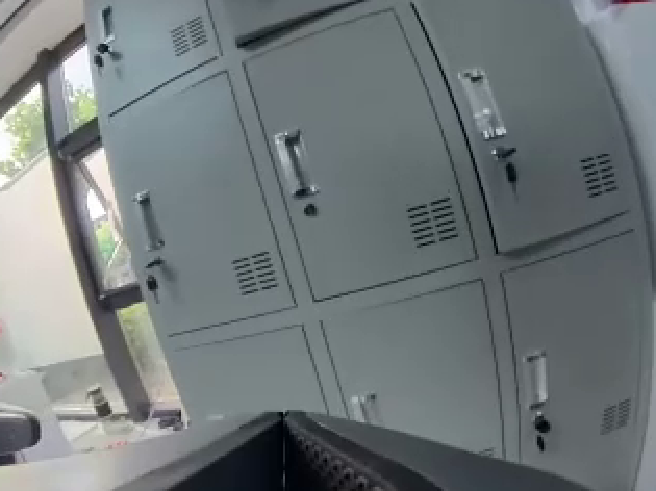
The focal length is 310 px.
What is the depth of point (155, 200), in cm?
52.7
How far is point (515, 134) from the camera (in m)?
0.394
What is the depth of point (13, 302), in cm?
167.5
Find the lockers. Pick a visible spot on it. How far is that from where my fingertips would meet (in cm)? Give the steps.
Where the fingertips would meet: at (277, 400), depth: about 10.7 cm
Lockers: at (361, 159), depth: about 45.3 cm
Forward = object depth - fingertip depth = 45.3 - 10.7 = 34.6 cm
Right of the fingertips: about 10.4 cm
Down from the fingertips: about -19.4 cm
Total distance = sqrt(forward^2 + right^2 + down^2) = sqrt(34.6^2 + 10.4^2 + (-19.4)^2) = 41.0 cm
